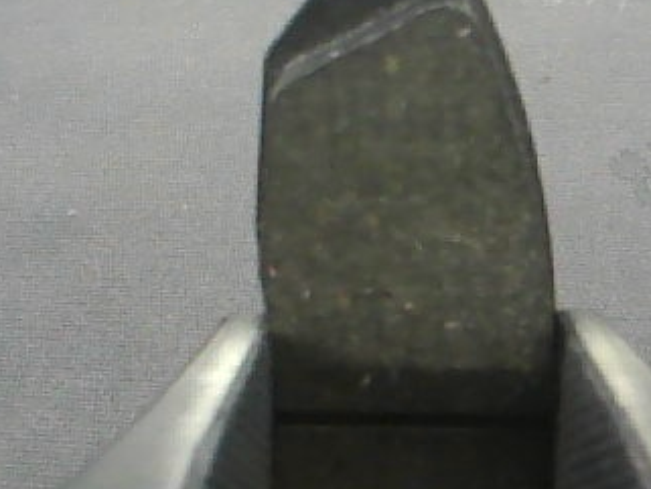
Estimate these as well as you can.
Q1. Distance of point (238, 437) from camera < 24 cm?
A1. Yes.

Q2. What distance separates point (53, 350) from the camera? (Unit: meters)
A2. Somewhere near 0.430 m.

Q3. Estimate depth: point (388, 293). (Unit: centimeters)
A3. 12.4 cm.

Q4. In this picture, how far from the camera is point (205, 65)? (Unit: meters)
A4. Maybe 0.567 m.

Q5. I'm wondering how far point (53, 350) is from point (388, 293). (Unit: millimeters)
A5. Around 330 mm.

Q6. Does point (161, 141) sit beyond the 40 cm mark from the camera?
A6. Yes.

